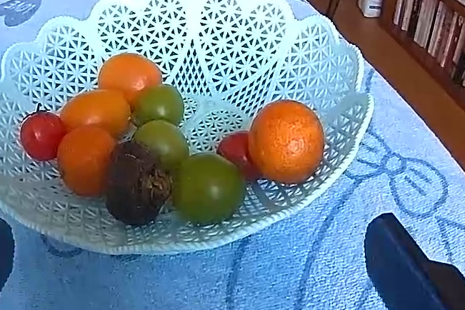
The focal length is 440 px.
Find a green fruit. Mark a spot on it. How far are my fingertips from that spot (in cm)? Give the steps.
Where the fingertips would meet: at (188, 218), depth ~ 12.9 cm
Green fruit: at (208, 184), depth ~ 19.8 cm
Forward = object depth - fingertip depth = 19.8 - 12.9 = 6.9 cm
Right of the fingertips ~ 1.0 cm
Down from the fingertips ~ 0.3 cm
Total distance = sqrt(forward**2 + right**2 + down**2) = sqrt(6.9**2 + 1.0**2 + 0.3**2) = 7.0 cm
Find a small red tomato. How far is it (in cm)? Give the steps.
Position in the image: (41, 133)
Opposite edges: (31, 156), (51, 112)
Span in the image = sqrt((51 - 31)**2 + (156 - 112)**2) = 48 px
Physical span ~ 2.7 cm
Distance from the camera = focal length * physical span / span in the image = 440 * 2.7 / 48 = 24.8 cm
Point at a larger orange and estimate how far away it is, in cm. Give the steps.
Position in the image: (287, 136)
Opposite edges: (286, 100), (286, 183)
Span in the image = 183 - 100 = 83 px
Physical span ~ 3.8 cm
Distance from the camera = focal length * physical span / span in the image = 440 * 3.8 / 83 = 20.1 cm
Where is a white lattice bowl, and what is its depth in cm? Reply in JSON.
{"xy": [235, 52], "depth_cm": 30.2}
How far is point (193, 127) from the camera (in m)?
0.272
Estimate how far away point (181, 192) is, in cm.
20.1
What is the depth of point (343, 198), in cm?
22.7
